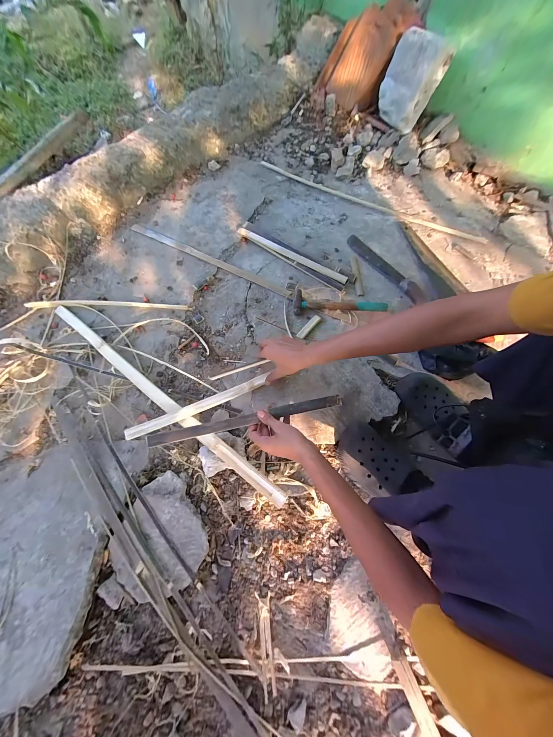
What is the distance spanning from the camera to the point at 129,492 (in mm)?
565

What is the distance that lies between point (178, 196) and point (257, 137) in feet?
1.57

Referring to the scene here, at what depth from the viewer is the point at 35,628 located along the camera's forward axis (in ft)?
1.50

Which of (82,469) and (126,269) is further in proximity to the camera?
(126,269)

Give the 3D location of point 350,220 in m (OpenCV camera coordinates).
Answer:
(0.279, -0.560, 0.923)

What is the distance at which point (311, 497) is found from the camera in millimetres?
580

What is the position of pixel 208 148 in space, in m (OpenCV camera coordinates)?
(-0.284, -0.924, 1.025)

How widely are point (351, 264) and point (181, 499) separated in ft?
2.79

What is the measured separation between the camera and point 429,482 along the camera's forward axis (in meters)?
0.50

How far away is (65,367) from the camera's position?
2.301 ft

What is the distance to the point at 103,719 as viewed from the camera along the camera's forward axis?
425 mm

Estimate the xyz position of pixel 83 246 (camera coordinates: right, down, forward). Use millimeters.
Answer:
(-693, -436, 876)

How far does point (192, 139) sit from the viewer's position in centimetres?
100.1

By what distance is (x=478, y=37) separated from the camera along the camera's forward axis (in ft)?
2.62

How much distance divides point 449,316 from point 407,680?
0.68 metres

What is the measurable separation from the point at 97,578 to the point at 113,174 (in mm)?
1243

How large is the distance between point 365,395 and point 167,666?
2.228 ft

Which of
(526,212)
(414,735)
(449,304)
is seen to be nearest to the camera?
(449,304)

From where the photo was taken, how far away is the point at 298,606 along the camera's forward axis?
1.689 ft

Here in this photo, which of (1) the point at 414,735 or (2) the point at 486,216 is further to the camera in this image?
(2) the point at 486,216

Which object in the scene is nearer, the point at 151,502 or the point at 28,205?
the point at 151,502

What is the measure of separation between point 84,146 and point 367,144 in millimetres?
1930

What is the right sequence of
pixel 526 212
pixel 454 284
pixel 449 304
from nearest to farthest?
1. pixel 449 304
2. pixel 454 284
3. pixel 526 212
